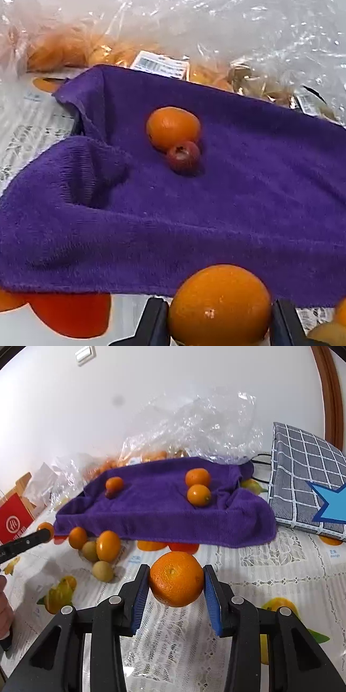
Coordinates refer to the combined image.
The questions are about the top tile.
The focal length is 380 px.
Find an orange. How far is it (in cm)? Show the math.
Position in the image: (171, 128)
Edge pixels: (147, 134), (197, 119)
Span in the image = sqrt((197 - 147)^2 + (134 - 119)^2) = 52 px
True span: about 3.9 cm
Depth = focal length * true span / span in the image = 380 * 3.9 / 52 = 28.5 cm
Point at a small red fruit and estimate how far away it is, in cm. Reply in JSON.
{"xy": [184, 156], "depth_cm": 26.2}
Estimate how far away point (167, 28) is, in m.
0.40
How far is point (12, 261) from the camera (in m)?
0.15
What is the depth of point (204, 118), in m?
0.35
